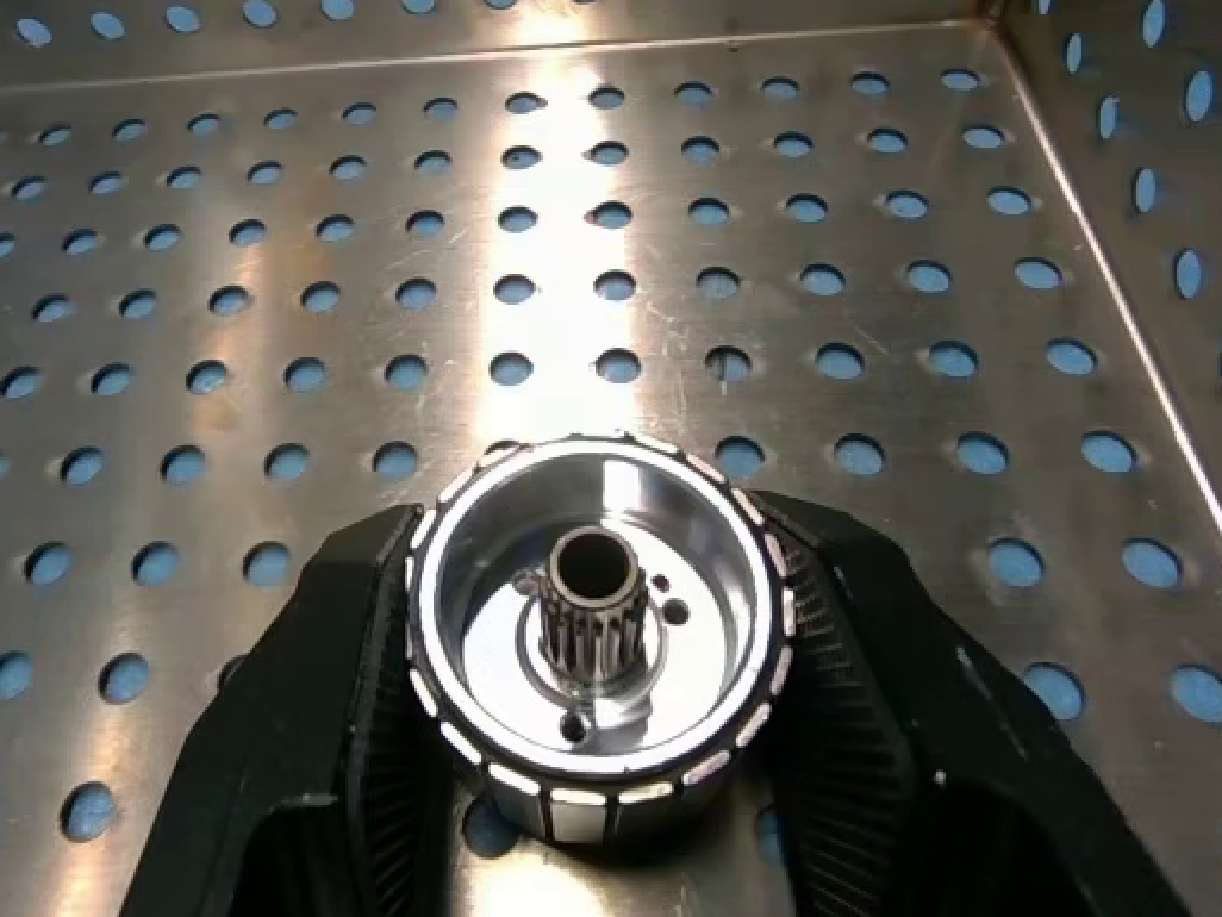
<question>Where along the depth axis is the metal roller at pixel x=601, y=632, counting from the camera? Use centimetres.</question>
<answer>8.7 centimetres</answer>
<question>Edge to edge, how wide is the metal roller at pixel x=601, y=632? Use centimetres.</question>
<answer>3.5 centimetres</answer>
